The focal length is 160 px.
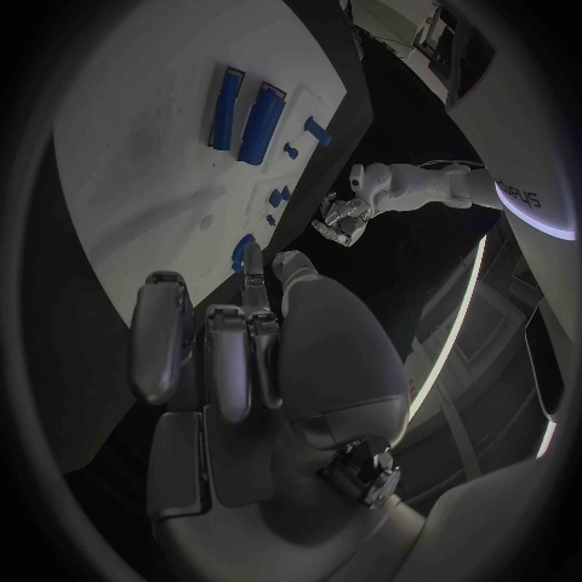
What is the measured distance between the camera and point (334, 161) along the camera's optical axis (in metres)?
0.502

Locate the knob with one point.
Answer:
(243, 254)

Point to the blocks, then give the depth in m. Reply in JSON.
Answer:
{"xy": [261, 126], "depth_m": 0.121}

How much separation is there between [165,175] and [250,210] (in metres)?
0.179

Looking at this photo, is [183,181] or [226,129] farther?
[183,181]

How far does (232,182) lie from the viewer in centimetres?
18.7

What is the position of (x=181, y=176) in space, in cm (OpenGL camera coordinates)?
(-9.8, 8.5, -11.9)

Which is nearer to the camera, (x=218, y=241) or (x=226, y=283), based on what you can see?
(x=218, y=241)

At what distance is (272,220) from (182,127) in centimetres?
24.6

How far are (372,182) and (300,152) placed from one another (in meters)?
0.232

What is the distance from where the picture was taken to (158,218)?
116 mm

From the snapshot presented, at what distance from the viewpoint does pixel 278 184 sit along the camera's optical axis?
28.6cm

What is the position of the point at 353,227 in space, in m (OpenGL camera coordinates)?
(0.173, 0.132, -0.394)

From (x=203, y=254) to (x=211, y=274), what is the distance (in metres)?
0.086

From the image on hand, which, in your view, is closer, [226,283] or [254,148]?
[254,148]

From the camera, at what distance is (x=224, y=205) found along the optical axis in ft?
0.614

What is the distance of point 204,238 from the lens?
0.192 m

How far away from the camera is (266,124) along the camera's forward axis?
0.397 feet

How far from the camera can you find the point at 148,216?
0.110m
